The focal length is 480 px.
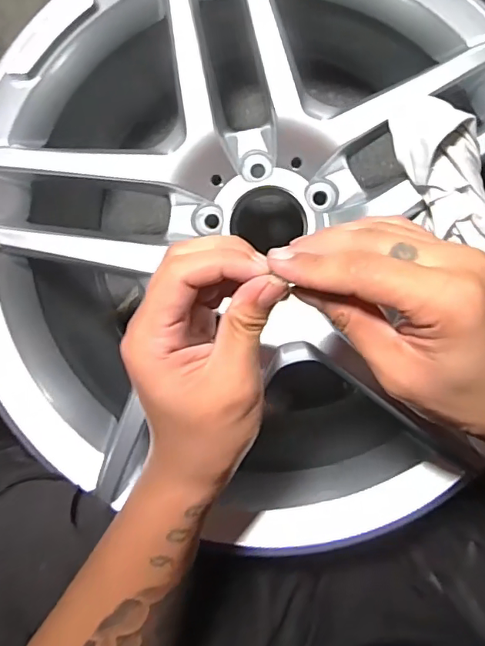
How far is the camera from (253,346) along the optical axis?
0.25m

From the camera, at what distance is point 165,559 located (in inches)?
11.50

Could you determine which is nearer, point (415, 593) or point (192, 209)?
point (192, 209)

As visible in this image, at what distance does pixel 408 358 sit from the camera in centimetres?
22.3

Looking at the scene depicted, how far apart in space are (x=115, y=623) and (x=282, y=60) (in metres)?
0.38

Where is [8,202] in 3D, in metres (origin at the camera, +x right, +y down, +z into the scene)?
(-0.203, -0.111, 0.431)

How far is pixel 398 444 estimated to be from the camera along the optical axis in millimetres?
427

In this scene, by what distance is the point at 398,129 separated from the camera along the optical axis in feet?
1.14

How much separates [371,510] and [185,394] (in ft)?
0.82

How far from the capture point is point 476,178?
13.63 inches

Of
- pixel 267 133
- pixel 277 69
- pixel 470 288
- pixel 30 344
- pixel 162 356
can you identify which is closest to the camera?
pixel 470 288

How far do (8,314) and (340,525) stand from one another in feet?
1.07

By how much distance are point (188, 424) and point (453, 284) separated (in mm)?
140

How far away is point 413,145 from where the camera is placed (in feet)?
1.12

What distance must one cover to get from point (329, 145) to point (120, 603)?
33.6cm

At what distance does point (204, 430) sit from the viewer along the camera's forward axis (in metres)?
0.25

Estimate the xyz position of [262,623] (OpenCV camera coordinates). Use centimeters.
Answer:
(2.2, 23.7, 46.6)

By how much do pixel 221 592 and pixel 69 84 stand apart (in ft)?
1.48

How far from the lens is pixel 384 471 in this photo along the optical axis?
0.43 meters

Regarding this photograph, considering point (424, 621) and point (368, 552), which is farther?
point (368, 552)

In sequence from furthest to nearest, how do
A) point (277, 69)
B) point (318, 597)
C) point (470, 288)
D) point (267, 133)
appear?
1. point (318, 597)
2. point (267, 133)
3. point (277, 69)
4. point (470, 288)

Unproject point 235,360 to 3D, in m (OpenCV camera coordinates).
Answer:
(-0.002, 0.015, 0.246)

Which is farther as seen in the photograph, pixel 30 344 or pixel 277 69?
pixel 30 344
